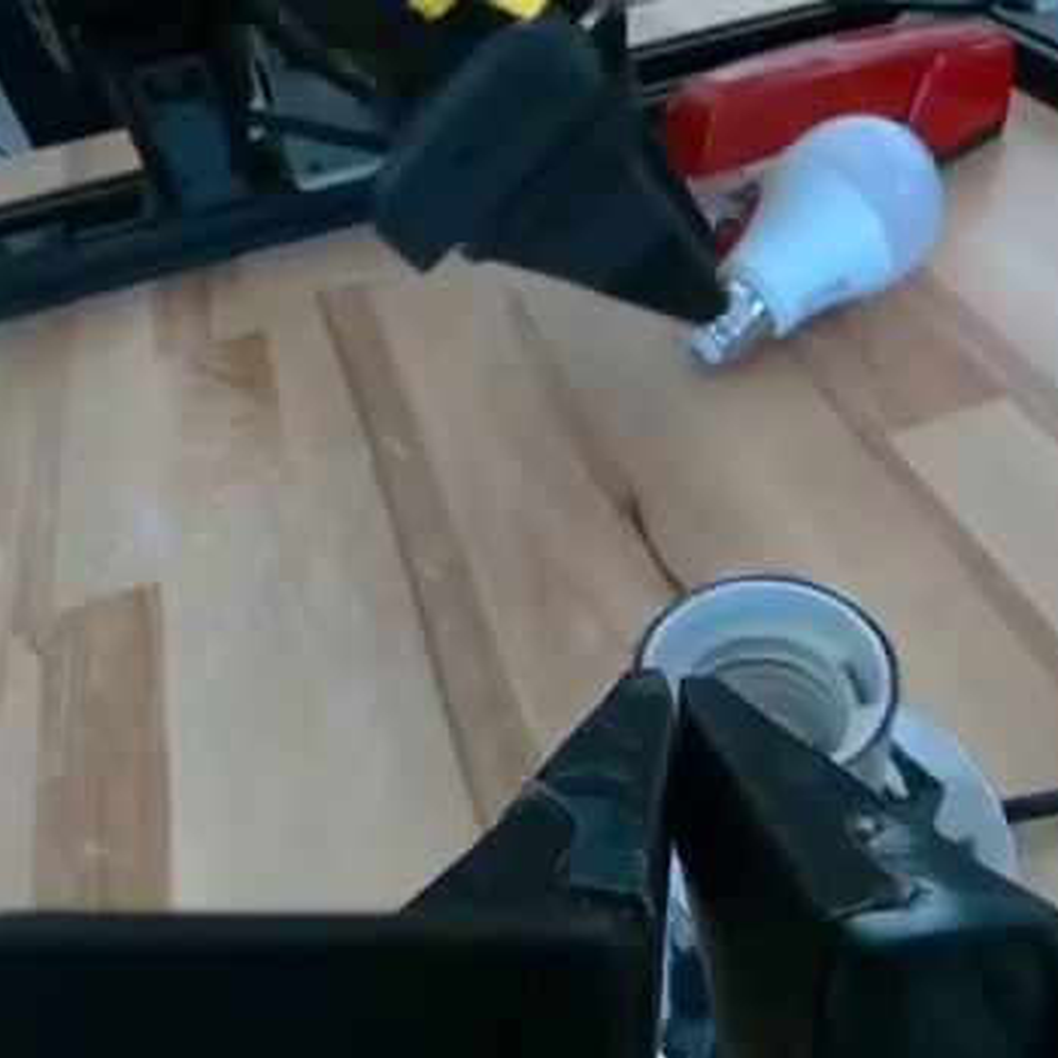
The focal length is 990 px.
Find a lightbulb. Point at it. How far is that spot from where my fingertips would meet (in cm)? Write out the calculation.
Where the fingertips would meet: at (678, 715), depth ≈ 10.9 cm
Lightbulb: at (844, 228), depth ≈ 32.3 cm
Forward = object depth − fingertip depth = 32.3 − 10.9 = 21.4 cm
Right of the fingertips ≈ 7.5 cm
Down from the fingertips ≈ -12.3 cm
Distance = √(forward² + right² + down²) = √(21.4² + 7.5² + (-12.3)²) = 25.8 cm
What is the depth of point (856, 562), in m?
0.266
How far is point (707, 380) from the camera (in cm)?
32.7
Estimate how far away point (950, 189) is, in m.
0.394
